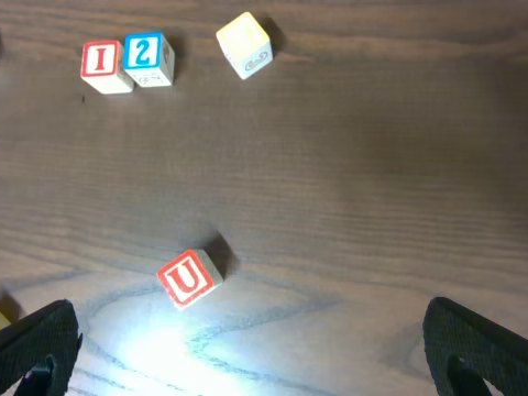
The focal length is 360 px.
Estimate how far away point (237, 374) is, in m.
0.255
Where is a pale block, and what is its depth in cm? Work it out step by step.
Position in the image: (150, 58)
Opposite edges: (149, 33), (149, 86)
Size in pixels = 86 − 33 = 53 px
True size ≈ 4.0 cm
Distance from the camera = focal length × true size ÷ size in pixels = 360 × 4.0 ÷ 53 = 27.2 cm
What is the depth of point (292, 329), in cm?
25.3
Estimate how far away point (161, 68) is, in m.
0.270
